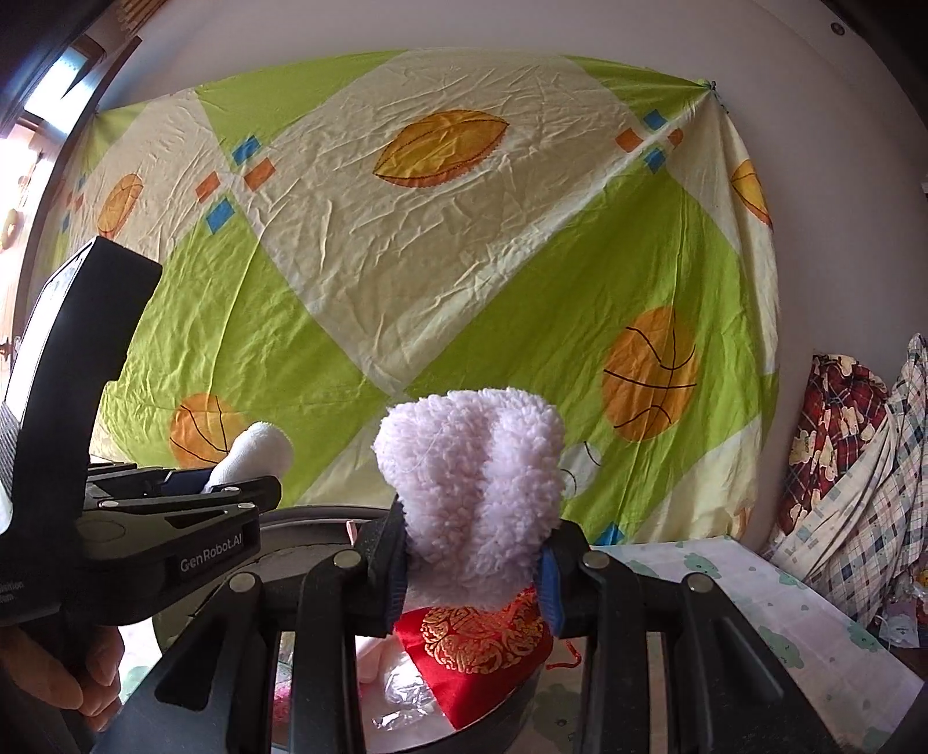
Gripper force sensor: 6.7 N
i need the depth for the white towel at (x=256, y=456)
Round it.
About 7 inches.
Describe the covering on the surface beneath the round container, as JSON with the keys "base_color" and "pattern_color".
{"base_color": "white", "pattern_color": "green"}
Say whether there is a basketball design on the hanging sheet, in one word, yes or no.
Yes
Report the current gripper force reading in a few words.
6.7 N
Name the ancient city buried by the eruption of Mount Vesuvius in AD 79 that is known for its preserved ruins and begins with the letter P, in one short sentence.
The city was Pompeii.
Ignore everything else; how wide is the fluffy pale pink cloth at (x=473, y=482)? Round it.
About 2 inches.
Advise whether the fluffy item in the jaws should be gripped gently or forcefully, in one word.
Gently
